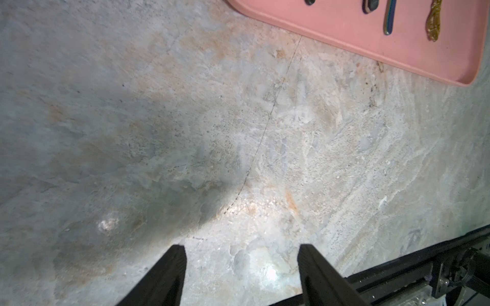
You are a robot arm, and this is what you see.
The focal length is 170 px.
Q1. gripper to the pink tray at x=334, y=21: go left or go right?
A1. Right.

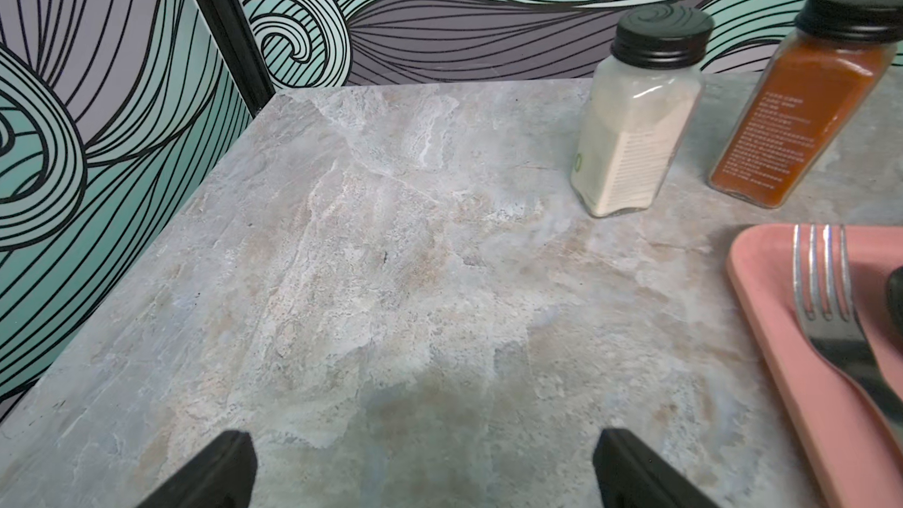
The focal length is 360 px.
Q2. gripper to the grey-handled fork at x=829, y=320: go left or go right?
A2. Right.

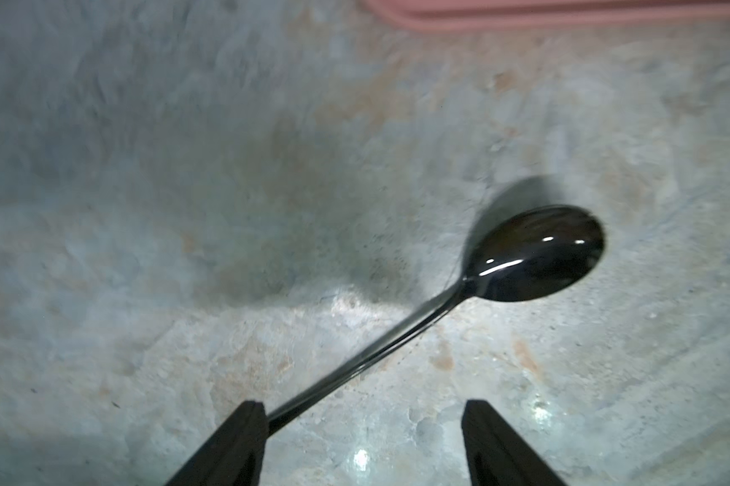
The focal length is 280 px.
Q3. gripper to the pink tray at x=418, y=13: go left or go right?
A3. Right.

